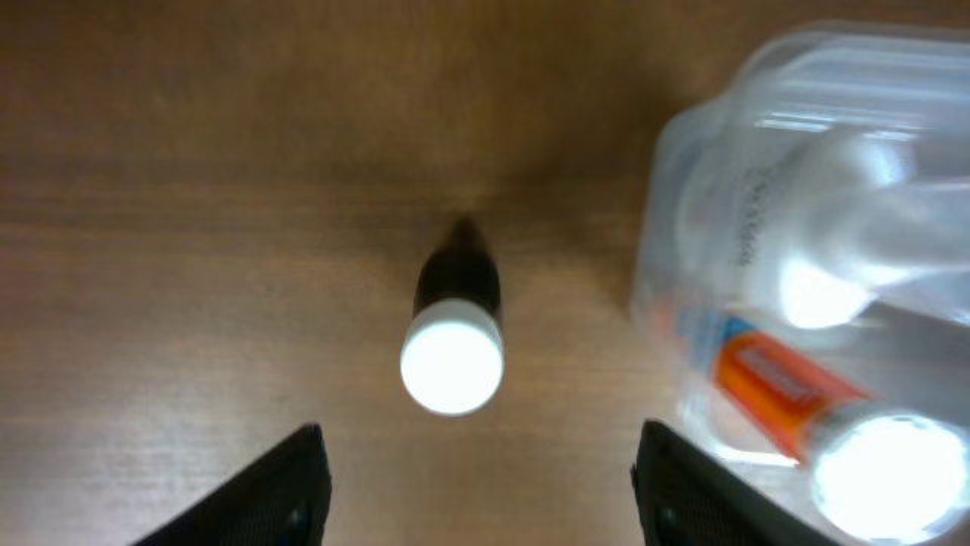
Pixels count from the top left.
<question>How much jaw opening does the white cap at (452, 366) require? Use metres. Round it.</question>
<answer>Roughly 0.03 m</answer>
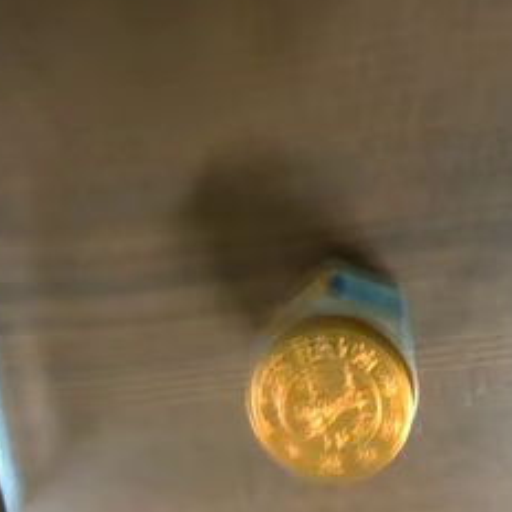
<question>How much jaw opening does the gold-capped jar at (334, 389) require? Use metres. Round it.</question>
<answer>Roughly 0.04 m</answer>
